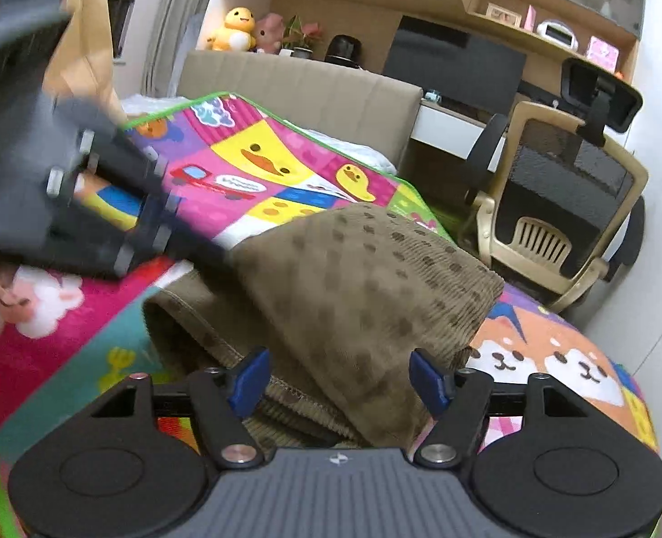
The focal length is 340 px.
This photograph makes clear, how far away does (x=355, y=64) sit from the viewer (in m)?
1.68

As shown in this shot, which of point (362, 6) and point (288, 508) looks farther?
point (362, 6)

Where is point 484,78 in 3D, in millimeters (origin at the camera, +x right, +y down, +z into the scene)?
(763, -962, 1375)

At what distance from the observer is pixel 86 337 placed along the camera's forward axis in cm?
19.6

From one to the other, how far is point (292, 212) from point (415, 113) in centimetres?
105.2

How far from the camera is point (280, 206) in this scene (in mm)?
497

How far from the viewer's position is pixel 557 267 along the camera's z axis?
89.1 cm

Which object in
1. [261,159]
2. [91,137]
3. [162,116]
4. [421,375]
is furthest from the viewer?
[261,159]

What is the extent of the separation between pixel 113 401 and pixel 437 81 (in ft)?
5.93

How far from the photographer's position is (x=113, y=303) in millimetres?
233

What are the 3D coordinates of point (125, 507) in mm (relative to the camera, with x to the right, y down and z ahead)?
(-31, 36, 34)

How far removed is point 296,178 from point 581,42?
5.841 ft

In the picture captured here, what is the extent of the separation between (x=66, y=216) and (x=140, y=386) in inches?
3.30

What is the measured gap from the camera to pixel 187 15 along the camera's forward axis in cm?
187.8

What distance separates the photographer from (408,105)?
1.24 metres

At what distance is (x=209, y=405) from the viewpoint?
7.4 centimetres

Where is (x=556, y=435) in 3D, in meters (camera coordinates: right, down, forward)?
(0.045, 0.034, 0.051)

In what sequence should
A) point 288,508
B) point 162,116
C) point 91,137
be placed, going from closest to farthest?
1. point 288,508
2. point 91,137
3. point 162,116

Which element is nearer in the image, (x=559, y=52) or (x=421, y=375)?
(x=421, y=375)

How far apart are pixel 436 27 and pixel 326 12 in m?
0.72

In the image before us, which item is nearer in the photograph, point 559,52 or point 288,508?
point 288,508

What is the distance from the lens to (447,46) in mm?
1401

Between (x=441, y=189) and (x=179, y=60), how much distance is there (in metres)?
2.02
